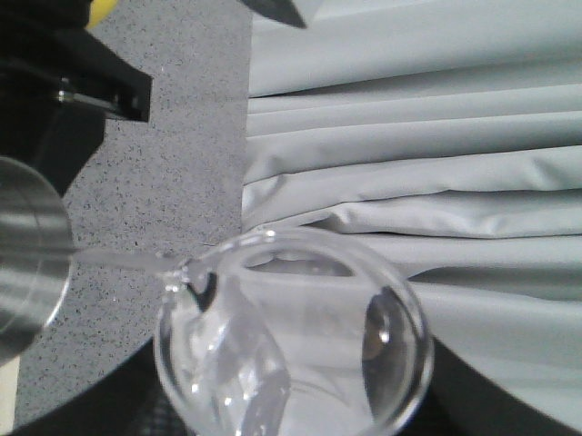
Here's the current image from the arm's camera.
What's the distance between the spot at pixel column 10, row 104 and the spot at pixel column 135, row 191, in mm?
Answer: 264 millimetres
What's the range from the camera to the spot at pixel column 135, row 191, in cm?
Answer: 37.2 centimetres
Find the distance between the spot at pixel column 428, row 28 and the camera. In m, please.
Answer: 0.538 metres
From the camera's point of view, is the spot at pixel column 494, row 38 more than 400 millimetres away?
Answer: Yes
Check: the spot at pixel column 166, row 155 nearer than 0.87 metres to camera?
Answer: Yes
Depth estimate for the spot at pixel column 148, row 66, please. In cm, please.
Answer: 39.0 centimetres
